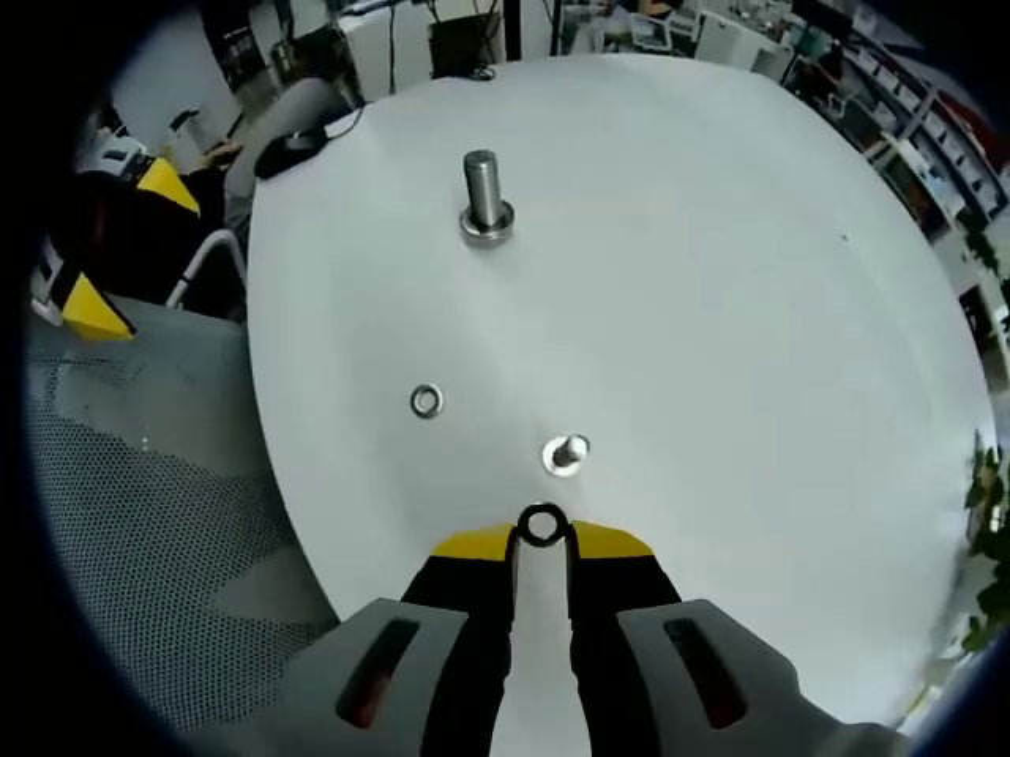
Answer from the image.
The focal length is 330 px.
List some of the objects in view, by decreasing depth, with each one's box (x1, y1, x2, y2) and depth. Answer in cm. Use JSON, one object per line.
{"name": "large silver bolt", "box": [459, 150, 514, 243], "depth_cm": 19.6}
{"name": "silver metal washer", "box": [410, 383, 445, 420], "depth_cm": 18.2}

